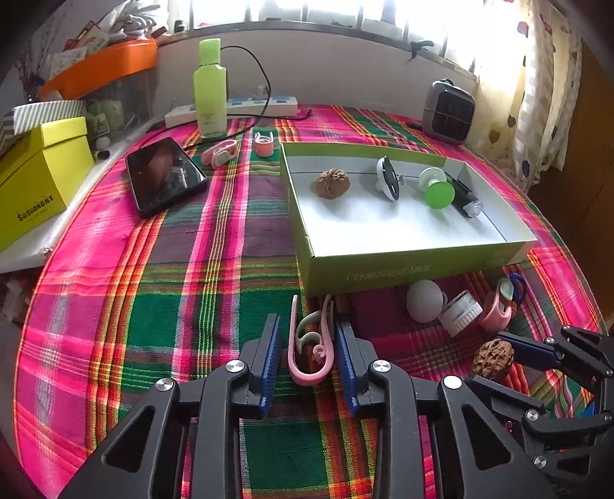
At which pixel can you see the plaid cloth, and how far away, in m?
(161, 307), 0.126 m

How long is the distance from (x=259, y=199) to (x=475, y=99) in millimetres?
823

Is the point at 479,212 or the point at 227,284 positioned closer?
the point at 227,284

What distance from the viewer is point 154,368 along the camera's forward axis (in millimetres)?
102

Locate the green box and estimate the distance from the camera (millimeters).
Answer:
(384, 269), 128 millimeters

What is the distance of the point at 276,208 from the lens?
19.1 cm

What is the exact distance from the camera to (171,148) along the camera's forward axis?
0.24 metres

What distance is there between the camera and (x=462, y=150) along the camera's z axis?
391 millimetres

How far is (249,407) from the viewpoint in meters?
0.06

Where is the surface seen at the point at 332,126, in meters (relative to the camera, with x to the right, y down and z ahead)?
(0.042, -0.226, 0.349)

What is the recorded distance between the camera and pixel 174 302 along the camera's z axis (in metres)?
0.13

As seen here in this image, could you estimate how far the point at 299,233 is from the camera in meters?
0.14

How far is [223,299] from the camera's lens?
0.14m

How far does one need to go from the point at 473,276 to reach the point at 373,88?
58.4 cm

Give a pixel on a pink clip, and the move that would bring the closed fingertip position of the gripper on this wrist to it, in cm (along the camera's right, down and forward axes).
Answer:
[310, 349], offset (0.2, 1.2, -1.1)

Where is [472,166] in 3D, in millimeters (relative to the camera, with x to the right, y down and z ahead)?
(308, -177, 335)

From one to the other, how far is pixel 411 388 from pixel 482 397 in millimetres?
66

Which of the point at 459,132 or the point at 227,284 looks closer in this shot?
the point at 227,284

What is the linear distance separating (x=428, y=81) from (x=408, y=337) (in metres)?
0.73

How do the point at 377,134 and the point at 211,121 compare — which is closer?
the point at 211,121
